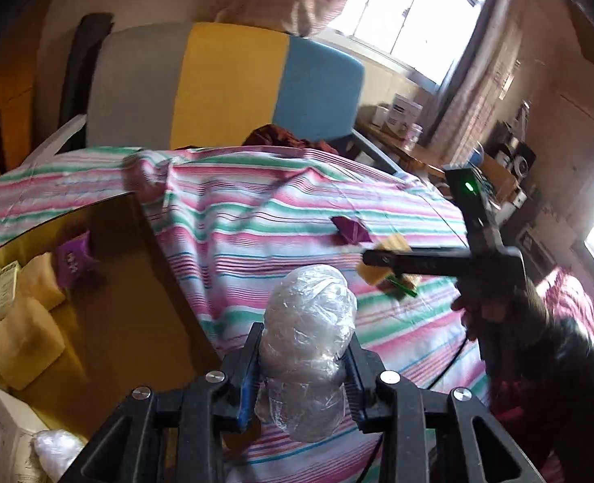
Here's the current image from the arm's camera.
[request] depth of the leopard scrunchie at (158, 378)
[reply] Can't see any leopard scrunchie
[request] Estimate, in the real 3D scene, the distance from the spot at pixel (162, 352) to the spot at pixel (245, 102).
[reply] Approximately 0.890 m
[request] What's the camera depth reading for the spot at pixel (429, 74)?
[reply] Approximately 1.234 m
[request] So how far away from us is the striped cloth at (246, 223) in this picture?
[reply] Approximately 0.322 m
